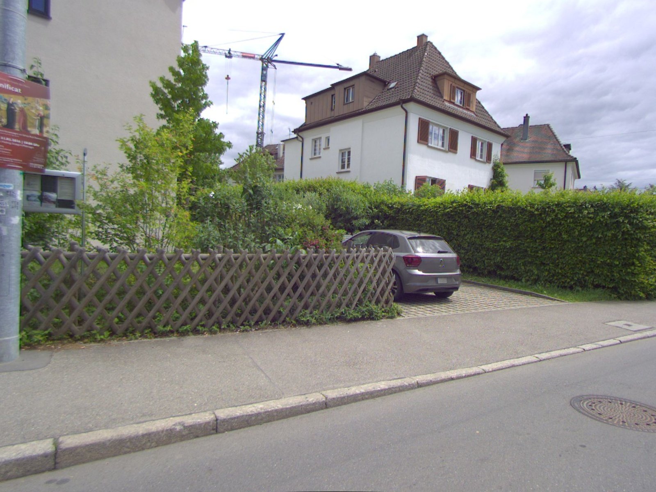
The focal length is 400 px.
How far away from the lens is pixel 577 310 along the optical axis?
8.22 meters

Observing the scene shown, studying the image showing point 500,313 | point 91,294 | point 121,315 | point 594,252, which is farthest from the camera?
point 594,252

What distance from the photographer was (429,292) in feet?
30.3

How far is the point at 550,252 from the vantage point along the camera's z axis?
1099 centimetres

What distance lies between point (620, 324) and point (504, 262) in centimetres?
491

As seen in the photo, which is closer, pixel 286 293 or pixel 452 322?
pixel 286 293

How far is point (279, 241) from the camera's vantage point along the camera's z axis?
605 centimetres

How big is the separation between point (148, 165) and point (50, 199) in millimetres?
1299

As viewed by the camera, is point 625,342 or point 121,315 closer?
point 121,315

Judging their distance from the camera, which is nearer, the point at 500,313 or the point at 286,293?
the point at 286,293

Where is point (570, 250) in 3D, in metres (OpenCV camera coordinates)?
(6.61, 0.11, 10.86)

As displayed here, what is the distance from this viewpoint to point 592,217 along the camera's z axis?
1041 centimetres

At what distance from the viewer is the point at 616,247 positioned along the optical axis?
1030 centimetres

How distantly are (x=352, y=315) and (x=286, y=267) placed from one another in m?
1.37

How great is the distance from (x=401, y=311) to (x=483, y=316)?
4.96ft

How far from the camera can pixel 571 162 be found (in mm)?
33485

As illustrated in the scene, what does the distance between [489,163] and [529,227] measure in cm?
1580

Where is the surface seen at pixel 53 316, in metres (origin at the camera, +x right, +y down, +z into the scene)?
(-3.45, 0.85, 5.15)

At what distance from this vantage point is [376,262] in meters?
6.83

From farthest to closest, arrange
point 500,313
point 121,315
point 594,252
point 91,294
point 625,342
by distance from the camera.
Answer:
point 594,252
point 500,313
point 625,342
point 91,294
point 121,315

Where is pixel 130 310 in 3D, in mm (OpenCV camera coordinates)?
(-2352, 738, 4860)

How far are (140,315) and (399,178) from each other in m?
17.7

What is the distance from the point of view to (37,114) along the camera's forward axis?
410 centimetres
